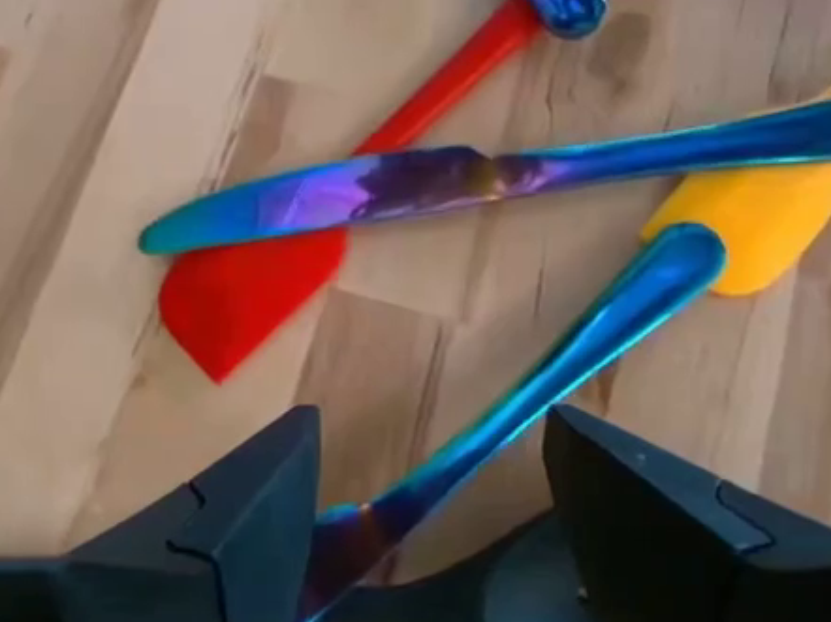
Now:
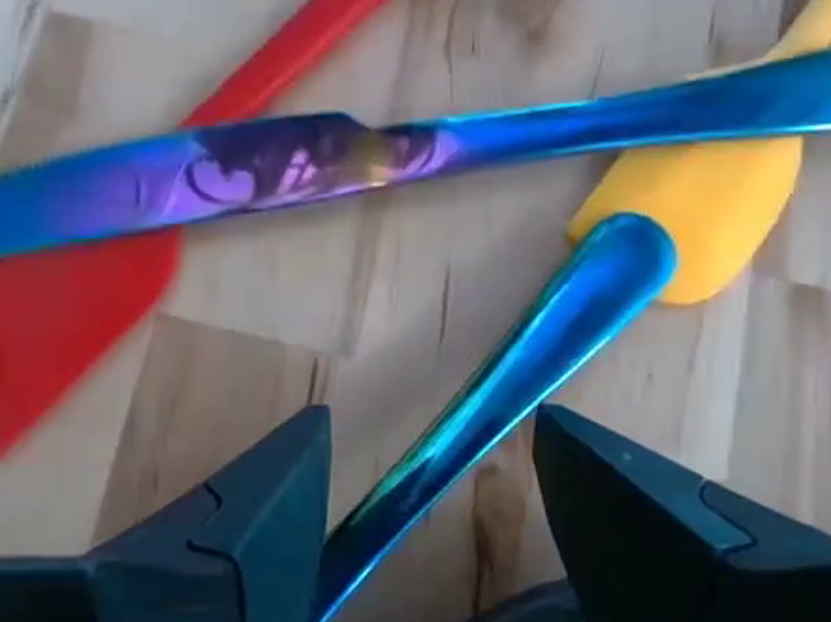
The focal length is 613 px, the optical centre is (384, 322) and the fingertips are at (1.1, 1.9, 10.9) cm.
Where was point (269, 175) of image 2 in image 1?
[410, 192]
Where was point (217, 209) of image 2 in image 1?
[370, 216]
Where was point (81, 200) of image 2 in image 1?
[276, 208]
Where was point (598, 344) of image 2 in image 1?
[656, 322]
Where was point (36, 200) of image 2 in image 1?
[247, 207]
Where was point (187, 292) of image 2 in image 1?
[351, 273]
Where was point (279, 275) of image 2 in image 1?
[418, 262]
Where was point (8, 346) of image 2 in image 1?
[231, 305]
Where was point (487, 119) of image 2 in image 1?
[579, 149]
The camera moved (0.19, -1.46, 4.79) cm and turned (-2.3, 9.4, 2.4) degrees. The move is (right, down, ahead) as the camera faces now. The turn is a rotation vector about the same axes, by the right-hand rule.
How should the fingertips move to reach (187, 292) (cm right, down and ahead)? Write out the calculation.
In image 1: (351, 273)
Lens distortion: small
Corrected for the turn = (351, 273) rotated by (2.3, -9.4, -2.4) degrees = (245, 250)
Parallax in x = 245 − 187 = 58 px
Pixels from centre = 245 − 384 = -139 px
Depth = (focal length × move right − pixels from centre × move ahead) / parallax = (613 × 0.19 − (-139) × 4.79) / 58 = (116.47 − (-665.81)) / 58 = 782.28 / 58 = 13.5 cm
Right of the camera = (x − centre x) × depth / focal length = (187 − 384) × 13.5 / 613 = -4.3 cm
Down from the camera = (y − centre y) × depth / focal length = (292 − 322) × 13.5 / 613 = -0.7 cm
From the fingertips = (right, down, depth) − fingertips = (-4.3, -0.7, 13.5) − (1.1, 1.9, 10.9) = (-5.4, -2.6, 2.6) cm
Between the fingers? no
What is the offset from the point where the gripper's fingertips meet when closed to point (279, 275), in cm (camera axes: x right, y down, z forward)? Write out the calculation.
In image 1: (418, 262)
Lens distortion: small
Corrected for the turn = (418, 262) rotated by (2.3, -9.4, -2.4) degrees = (314, 237)
Parallax in y = 237 − 275 = -38 px
Pixels from centre = 237 − 322 = -85 px
Depth = (focal length × move down − pixels from centre × move ahead) / parallax = (613 × (-1.46) − (-85) × 4.79) / (-38) = (-894.98 − (-407.15)) / (-38) = -487.83 / (-38) = 12.8 cm
Right of the camera = (x − centre x) × depth / focal length = (279 − 384) × 12.8 / 613 = -2.2 cm
Down from the camera = (y − centre y) × depth / focal length = (275 − 322) × 12.8 / 613 = -1.0 cm
From the fingertips = (right, down, depth) − fingertips = (-2.2, -1.0, 12.8) − (1.1, 1.9, 10.9) = (-3.3, -2.9, 1.9) cm
Between the fingers? no
